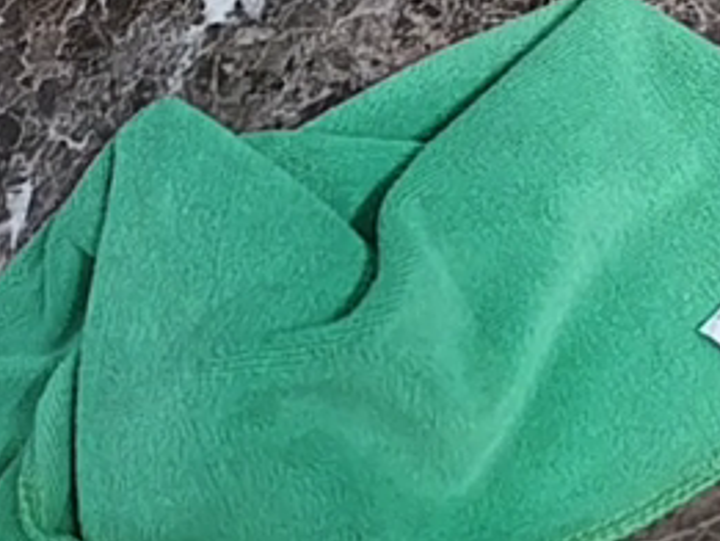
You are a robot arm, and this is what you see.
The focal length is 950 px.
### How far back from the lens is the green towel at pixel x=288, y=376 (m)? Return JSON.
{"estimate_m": 0.197}

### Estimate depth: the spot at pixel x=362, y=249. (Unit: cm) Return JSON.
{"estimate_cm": 21.5}

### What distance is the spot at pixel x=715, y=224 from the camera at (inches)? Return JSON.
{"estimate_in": 8.9}

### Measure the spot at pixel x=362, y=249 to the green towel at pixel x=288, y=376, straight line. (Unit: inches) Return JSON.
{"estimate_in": 1.4}

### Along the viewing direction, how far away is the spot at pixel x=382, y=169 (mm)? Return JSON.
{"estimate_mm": 236}

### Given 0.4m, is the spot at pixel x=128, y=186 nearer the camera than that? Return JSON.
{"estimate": true}

